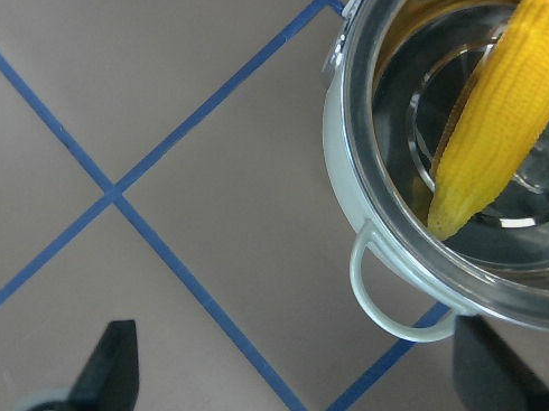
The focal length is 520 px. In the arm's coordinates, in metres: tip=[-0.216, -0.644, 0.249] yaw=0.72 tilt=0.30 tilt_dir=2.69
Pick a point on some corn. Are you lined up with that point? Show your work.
Corn: pixel (530, 69)
Going straight down, the gripper lands at: (306, 271)
Gap right in the image ≈ 0.143 m
Gap up in the image ≈ 0.126 m
Image right, in the arm's axes = (cos(yaw), sin(yaw)) = (cos(0.72), sin(0.72)) = (0.752, 0.659)
Image up, in the arm's axes = (-sin(yaw), cos(yaw)) = (-0.659, 0.752)
Move = gap right * image right + gap up * image up = 0.143 * (0.752, 0.659) + 0.126 * (-0.659, 0.752) = (0.025, 0.189) m
Target = tip + move = (-0.216, -0.644) + (0.025, 0.189) = (-0.191, -0.455) m
Distance to move = sqrt(0.025^2 + 0.189^2) = 0.191 m
Lined up (within 0.02 m)? 0.191 >= 0.02, so no
